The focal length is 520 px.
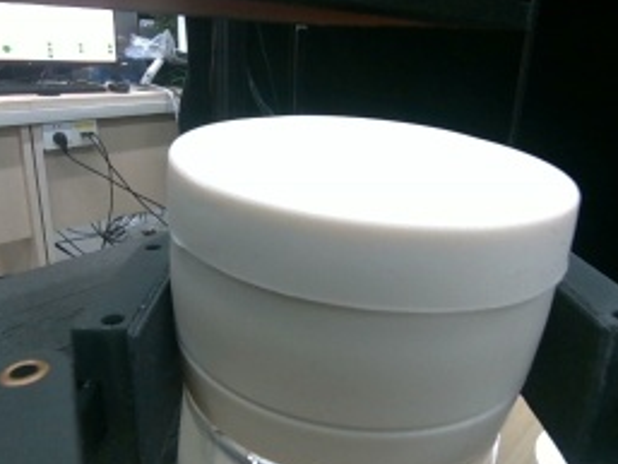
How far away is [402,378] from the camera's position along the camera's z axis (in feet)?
0.204

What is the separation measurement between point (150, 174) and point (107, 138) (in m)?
0.199

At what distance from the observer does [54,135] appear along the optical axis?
1.422 metres

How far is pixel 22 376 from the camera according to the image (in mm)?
68

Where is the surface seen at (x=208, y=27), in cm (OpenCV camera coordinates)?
(-27.3, -55.4, 140.3)

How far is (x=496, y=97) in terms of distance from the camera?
40.69 inches

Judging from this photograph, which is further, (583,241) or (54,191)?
(54,191)

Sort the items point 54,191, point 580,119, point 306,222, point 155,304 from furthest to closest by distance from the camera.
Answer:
point 54,191, point 580,119, point 155,304, point 306,222

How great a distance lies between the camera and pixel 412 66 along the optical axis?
112.8cm

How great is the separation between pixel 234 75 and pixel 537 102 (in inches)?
29.62

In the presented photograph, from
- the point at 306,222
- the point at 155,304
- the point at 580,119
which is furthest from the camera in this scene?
the point at 580,119

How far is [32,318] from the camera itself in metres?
0.236

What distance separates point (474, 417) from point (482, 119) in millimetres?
1078

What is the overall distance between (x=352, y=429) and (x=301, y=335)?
1.4cm

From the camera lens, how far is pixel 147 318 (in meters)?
0.074

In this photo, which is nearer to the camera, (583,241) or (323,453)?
(323,453)

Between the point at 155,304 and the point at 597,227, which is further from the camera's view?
the point at 597,227

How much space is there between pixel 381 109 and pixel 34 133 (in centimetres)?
91.6

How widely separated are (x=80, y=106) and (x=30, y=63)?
1.147 feet

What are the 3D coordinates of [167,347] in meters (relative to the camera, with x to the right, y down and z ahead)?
(-0.022, 0.018, 0.081)

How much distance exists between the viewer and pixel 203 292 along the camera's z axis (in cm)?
6.8

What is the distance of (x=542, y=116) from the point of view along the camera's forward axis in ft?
3.254

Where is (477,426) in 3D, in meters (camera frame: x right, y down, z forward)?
(0.023, 0.026, 0.070)
